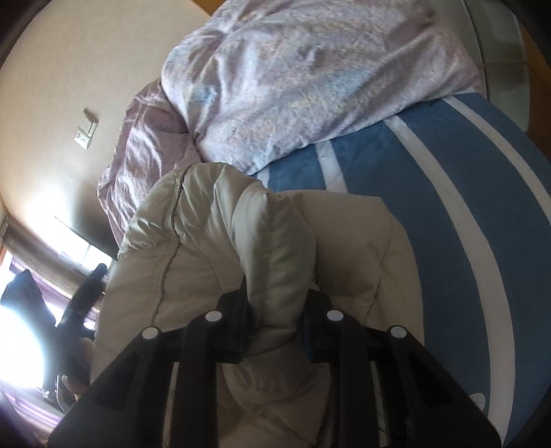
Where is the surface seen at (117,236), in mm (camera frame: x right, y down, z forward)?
(-601, 40, 653)

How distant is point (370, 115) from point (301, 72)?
0.406 ft

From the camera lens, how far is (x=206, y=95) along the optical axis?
330mm

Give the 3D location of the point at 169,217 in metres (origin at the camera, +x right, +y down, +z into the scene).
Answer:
(-0.095, -0.007, 0.176)

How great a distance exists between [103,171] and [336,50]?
3.028ft

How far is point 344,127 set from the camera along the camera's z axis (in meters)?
0.295

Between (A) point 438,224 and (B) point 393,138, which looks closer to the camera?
(A) point 438,224

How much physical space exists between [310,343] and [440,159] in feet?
0.827

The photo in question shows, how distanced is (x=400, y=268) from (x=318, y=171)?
0.724ft

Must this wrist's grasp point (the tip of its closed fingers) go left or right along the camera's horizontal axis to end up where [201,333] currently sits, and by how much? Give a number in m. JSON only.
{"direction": "left", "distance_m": 0.028}

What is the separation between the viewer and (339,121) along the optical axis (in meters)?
0.285

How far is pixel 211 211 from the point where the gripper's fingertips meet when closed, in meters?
0.073

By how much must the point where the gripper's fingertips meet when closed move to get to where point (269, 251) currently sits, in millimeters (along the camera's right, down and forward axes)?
(-3, -25, -37)

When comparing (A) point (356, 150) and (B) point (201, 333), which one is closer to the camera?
(B) point (201, 333)

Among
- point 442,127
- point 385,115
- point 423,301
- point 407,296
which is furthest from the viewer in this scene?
point 385,115

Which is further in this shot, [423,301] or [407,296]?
[423,301]

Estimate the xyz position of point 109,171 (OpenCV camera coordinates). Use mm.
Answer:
(-533, -177, 517)

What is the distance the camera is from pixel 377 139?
26.8 cm

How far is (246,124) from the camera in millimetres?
326

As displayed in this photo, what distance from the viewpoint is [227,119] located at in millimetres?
344

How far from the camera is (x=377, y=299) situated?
108 mm

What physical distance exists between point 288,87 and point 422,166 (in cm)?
21.2

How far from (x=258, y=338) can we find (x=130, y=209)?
0.619 metres

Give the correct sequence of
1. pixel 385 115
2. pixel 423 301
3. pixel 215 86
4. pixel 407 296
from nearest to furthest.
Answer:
1. pixel 407 296
2. pixel 423 301
3. pixel 385 115
4. pixel 215 86

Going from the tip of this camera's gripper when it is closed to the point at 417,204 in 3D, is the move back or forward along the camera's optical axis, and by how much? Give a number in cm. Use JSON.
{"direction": "forward", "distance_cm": 5.4}

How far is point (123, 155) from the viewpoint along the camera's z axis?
1.609 ft

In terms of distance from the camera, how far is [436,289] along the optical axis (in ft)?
0.434
